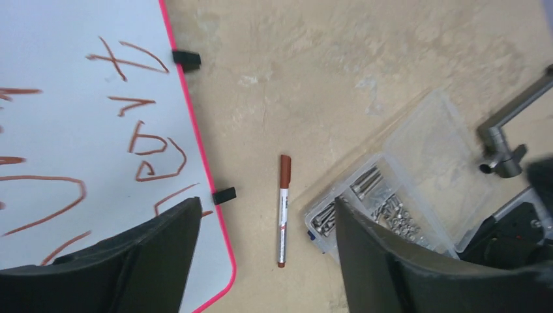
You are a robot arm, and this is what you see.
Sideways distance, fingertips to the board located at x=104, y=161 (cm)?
13.9 cm to the left.
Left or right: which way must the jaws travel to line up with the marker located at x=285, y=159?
Right, judging by the image.
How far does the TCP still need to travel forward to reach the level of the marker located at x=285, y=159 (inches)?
Around 5.9 in to go.
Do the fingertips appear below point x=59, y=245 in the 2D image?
No.
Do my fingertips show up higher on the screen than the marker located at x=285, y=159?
No.
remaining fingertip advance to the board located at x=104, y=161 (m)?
0.073 m in the pointing direction.
